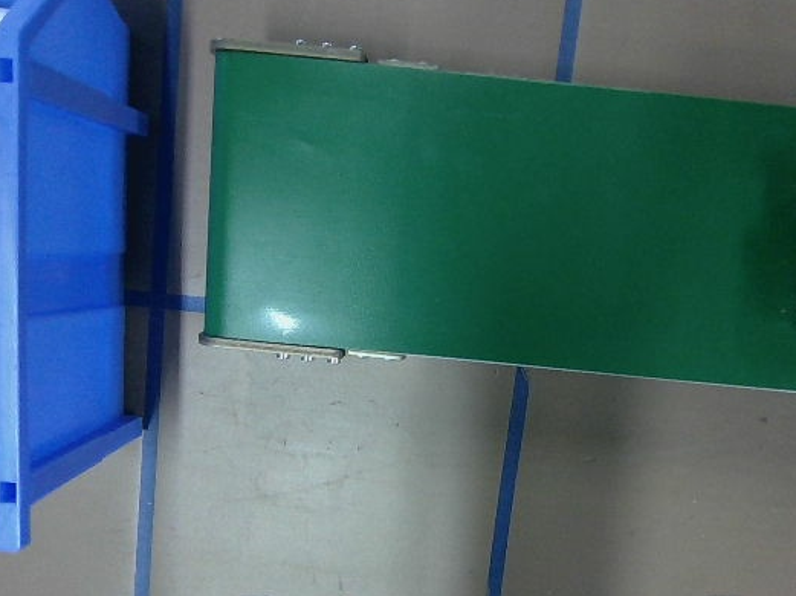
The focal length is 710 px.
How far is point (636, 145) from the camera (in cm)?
37.4
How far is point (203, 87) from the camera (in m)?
0.436
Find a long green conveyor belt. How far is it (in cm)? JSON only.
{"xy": [402, 210], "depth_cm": 38.0}
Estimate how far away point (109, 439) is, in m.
0.422
